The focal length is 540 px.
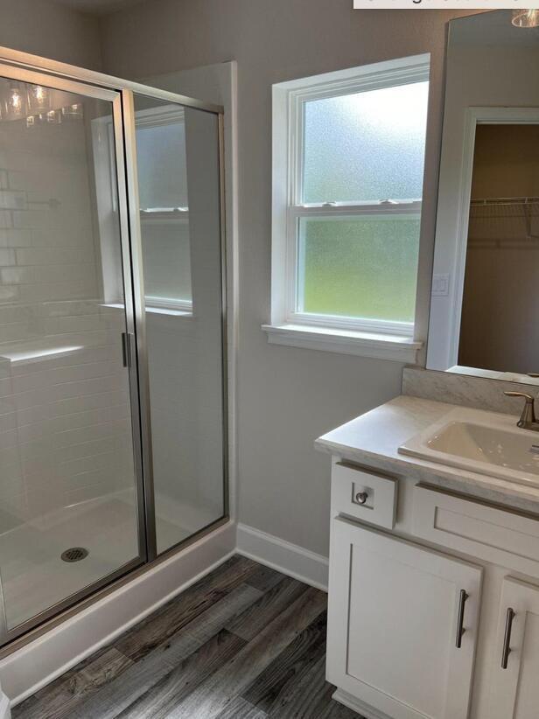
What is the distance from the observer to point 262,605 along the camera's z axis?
2.22 metres

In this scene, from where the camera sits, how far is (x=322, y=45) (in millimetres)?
1945

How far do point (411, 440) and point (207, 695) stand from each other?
3.67 feet

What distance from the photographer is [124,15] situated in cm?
252

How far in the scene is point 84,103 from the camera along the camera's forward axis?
197cm

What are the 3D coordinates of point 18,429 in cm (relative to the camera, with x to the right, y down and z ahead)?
(-111, 31, 239)

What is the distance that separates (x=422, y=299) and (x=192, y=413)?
1.15 metres

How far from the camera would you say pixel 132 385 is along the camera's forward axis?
2170 mm

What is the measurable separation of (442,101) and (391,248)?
0.53 metres

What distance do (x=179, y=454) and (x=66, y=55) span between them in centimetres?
195

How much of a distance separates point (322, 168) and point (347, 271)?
432 mm

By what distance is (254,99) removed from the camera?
2164mm

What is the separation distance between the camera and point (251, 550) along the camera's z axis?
2568mm

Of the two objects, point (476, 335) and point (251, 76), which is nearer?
point (476, 335)

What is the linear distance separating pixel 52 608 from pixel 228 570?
796 millimetres

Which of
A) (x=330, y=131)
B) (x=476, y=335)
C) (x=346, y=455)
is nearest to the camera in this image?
(x=346, y=455)

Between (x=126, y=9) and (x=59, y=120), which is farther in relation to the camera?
(x=126, y=9)

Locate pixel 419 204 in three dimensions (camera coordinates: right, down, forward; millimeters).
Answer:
(539, -558, 1946)

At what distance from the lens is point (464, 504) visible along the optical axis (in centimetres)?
133

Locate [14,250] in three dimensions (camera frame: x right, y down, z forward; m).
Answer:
(-1.03, -0.44, 2.19)

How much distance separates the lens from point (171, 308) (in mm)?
2303

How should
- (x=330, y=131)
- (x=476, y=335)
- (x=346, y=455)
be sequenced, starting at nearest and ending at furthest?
(x=346, y=455), (x=476, y=335), (x=330, y=131)

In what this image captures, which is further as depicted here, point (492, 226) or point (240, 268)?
point (240, 268)
